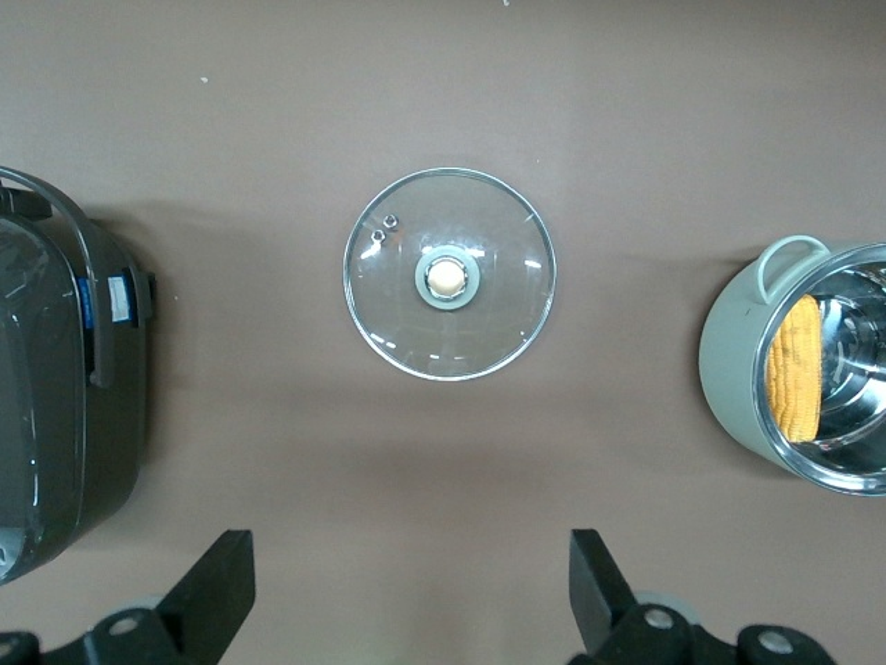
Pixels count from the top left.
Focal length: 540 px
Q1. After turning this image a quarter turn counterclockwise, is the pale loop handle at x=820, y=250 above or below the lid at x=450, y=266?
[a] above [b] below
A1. [a] above

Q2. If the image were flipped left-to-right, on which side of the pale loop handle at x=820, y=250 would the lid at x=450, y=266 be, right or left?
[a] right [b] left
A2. [a] right

